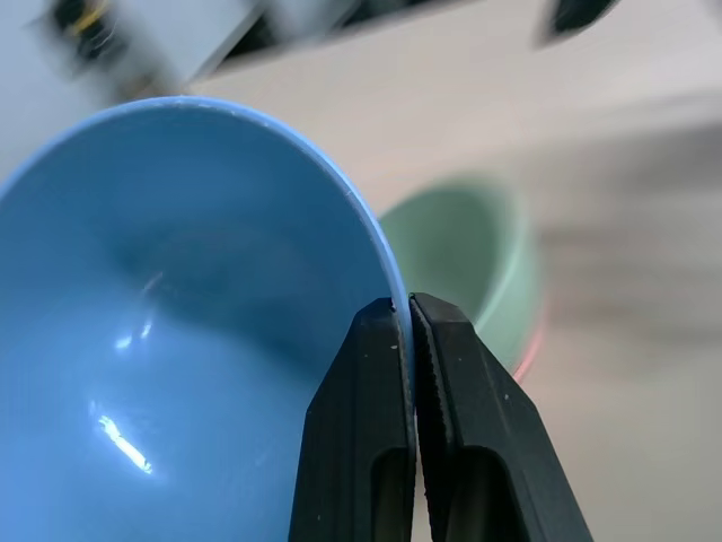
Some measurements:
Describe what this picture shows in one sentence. A black gripper pinches the rim of a shiny blue bowl above a pale surface, with a blurry green bowl and a bit of a pink rim behind it.
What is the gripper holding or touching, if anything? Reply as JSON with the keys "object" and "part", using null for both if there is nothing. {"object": "blue bowl", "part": "rim"}
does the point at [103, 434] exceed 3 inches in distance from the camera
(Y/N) Y.
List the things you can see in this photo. blue bowl, green bowl, pink rim, black gripper, pale tabletop
